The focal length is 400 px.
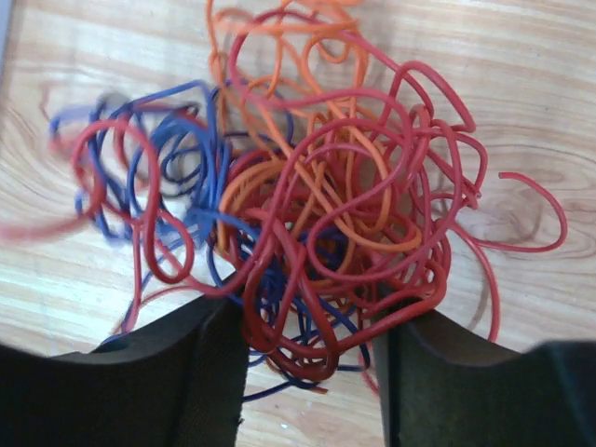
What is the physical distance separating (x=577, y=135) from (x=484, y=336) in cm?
8.1

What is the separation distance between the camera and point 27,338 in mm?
183

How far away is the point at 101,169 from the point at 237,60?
0.065m

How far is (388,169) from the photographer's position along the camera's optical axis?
0.374ft

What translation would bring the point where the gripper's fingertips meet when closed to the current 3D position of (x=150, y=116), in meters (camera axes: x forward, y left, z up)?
(0.002, 0.060, 0.058)

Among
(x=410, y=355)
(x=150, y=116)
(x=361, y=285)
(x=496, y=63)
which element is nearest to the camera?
(x=410, y=355)

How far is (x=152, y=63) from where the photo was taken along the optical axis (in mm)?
150

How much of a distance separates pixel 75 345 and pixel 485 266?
17.3 cm

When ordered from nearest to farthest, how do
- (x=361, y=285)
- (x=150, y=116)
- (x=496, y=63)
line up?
(x=361, y=285)
(x=496, y=63)
(x=150, y=116)

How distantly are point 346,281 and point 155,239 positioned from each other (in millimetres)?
76

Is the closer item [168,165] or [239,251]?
[239,251]

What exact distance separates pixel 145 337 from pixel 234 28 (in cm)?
11.0

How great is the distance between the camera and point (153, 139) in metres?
0.148

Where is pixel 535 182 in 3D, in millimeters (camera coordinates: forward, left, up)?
(135, -85, 14)

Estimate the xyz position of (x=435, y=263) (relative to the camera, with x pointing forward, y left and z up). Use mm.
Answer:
(124, -44, -13)

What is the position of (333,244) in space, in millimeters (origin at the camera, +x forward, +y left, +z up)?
(118, -11, -6)

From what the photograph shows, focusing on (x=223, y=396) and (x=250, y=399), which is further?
(x=250, y=399)

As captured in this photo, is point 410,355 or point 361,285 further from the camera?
point 361,285

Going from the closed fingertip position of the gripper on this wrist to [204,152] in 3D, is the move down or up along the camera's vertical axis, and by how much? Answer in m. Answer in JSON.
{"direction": "up", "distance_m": 0.043}

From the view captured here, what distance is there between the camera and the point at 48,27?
153mm

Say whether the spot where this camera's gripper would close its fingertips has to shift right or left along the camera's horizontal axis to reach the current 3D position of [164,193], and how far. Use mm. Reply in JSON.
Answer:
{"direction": "left", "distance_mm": 57}

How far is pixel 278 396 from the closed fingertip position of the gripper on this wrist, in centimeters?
6.0

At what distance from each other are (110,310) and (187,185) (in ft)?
0.216

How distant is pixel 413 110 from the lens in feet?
0.438

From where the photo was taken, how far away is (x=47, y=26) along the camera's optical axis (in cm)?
15.3

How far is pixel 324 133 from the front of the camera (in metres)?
0.119

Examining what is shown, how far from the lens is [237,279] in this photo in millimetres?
110
